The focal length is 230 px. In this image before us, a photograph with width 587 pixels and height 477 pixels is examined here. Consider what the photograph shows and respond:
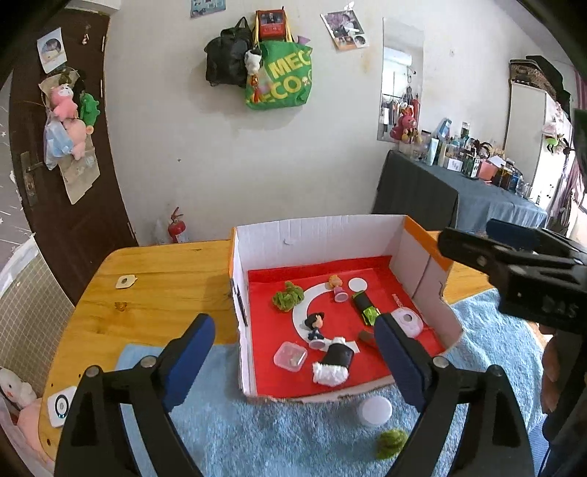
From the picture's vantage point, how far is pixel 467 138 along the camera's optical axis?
3.145ft

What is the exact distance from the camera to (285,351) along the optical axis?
26.2 centimetres

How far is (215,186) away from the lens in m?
1.29

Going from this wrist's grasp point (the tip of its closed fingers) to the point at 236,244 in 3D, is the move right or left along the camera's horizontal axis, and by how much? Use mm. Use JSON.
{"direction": "left", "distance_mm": 79}

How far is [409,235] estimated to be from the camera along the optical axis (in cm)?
33.0

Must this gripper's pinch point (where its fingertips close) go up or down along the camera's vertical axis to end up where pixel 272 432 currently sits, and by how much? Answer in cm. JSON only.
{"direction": "down", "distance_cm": 16.6}

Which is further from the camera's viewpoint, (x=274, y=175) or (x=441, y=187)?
(x=274, y=175)

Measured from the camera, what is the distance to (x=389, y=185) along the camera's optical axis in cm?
120.0

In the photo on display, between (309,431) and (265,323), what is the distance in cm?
16.4

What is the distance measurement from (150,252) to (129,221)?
1.22m

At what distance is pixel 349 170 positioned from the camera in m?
1.25

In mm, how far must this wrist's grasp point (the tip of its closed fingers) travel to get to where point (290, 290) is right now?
194

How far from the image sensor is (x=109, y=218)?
1062 mm

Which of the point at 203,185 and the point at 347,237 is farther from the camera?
the point at 203,185

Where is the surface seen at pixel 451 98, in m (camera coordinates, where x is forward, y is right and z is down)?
(0.869, 0.939, -0.902)

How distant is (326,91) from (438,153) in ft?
2.31

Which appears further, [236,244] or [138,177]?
[138,177]

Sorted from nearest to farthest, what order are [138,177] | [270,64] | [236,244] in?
[236,244] < [270,64] < [138,177]

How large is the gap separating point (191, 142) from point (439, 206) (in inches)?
52.39

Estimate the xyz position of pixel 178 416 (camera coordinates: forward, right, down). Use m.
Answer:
(0.189, -0.139, 0.200)

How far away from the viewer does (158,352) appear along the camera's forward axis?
0.26 m

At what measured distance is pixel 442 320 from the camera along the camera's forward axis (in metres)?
0.26

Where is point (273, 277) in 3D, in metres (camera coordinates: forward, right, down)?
(0.368, -0.033, 0.046)

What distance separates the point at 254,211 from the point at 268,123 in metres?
0.56

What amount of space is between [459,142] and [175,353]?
1531mm

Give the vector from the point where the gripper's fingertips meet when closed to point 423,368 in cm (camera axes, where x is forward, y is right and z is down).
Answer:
(-6.8, 4.6, 0.8)

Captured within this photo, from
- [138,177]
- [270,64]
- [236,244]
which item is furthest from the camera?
[138,177]
